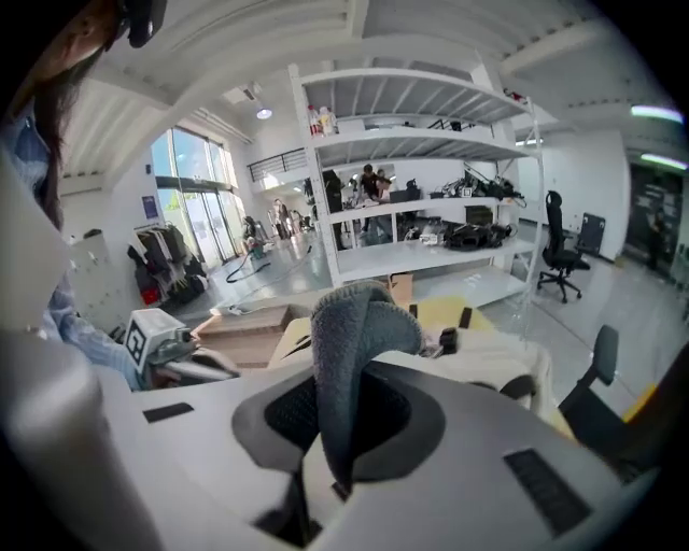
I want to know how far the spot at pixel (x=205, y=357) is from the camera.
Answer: Roughly 0.19 m.
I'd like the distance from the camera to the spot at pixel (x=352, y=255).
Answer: Roughly 1.34 m.
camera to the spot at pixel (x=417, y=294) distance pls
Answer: Roughly 1.49 m.
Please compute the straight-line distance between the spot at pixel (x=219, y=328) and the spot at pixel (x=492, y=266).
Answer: Roughly 3.38 m.
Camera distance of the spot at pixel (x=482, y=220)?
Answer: Roughly 3.20 m.
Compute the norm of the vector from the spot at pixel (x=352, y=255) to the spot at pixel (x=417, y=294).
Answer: Roughly 0.74 m.
